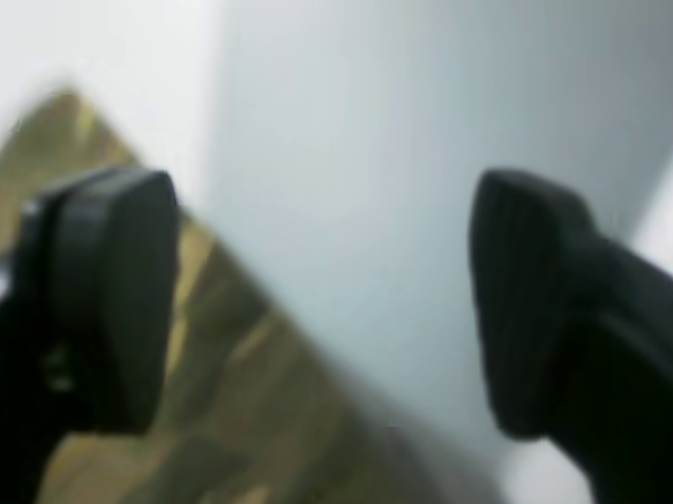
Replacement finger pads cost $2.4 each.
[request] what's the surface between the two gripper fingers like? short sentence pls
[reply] It's a plain, smooth-looking pale grey surface.
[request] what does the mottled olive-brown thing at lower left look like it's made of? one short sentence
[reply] It looks like it's made of fabric.
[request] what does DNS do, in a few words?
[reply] Translates domain names to IP addresses
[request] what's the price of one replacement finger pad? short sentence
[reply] One replacement finger pad costs $2.4.
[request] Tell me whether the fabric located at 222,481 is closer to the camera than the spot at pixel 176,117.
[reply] Yes
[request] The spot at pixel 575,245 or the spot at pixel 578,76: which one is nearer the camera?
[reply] spot at pixel 575,245
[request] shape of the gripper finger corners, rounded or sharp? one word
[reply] Rounded
